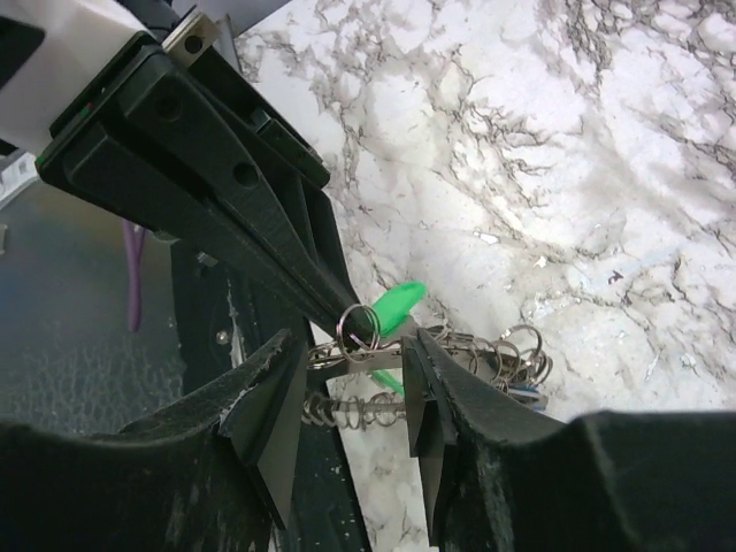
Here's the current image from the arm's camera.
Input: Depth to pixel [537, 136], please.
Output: about 0.347 m
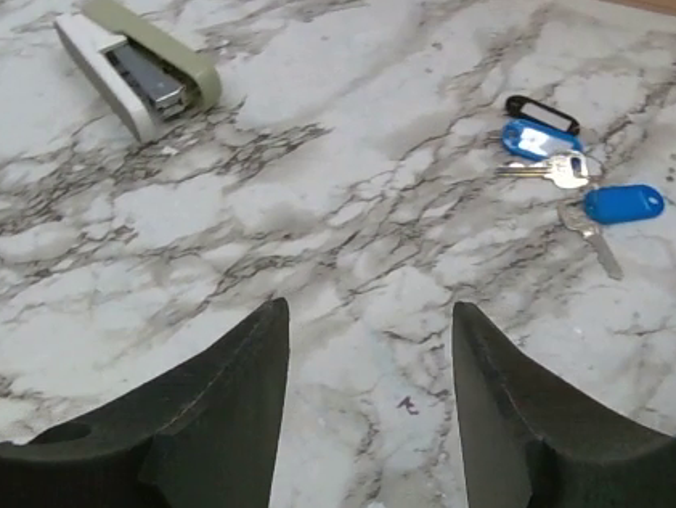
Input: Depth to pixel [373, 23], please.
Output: about 0.424 m
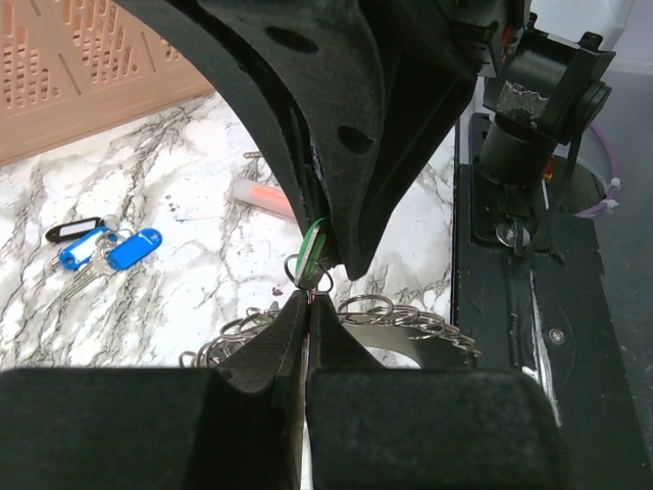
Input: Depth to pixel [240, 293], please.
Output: about 0.324 m
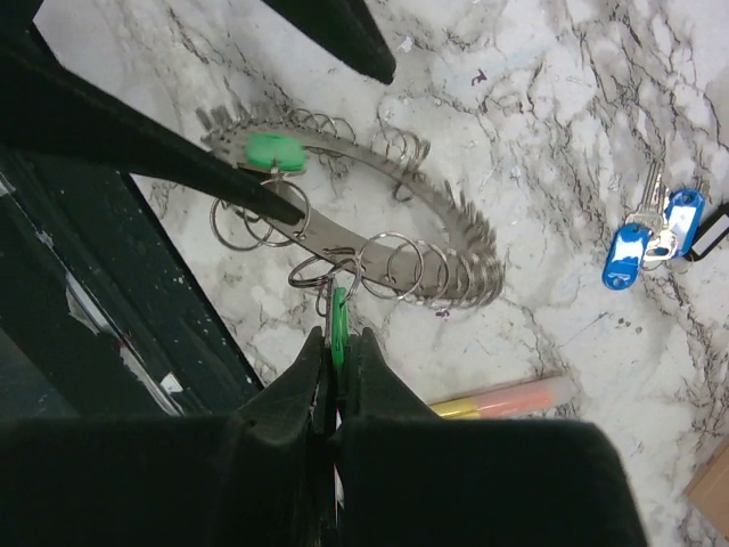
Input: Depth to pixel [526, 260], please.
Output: about 0.304 m
